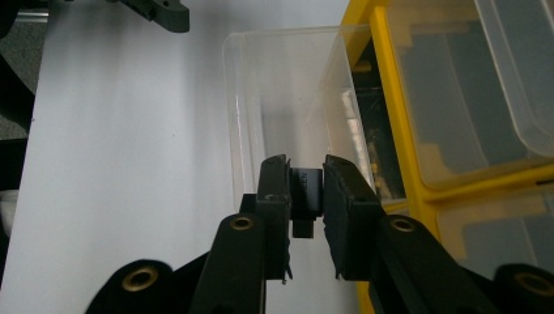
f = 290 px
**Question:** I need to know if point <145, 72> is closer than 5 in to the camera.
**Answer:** No.

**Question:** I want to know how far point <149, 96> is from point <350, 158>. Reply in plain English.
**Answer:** That's roughly 8.0 in.

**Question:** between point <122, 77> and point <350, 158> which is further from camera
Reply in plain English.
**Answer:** Point <122, 77> is the more distant one.

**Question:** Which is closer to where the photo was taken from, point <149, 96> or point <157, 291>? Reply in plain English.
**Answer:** The nearer one is point <157, 291>.

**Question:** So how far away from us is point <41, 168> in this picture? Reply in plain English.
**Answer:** It's roughly 9.9 in from the lens.

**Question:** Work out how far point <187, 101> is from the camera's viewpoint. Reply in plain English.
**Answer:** It's 11.0 in away.

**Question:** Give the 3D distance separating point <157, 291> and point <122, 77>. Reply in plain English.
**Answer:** Somewhere around 11.1 in.

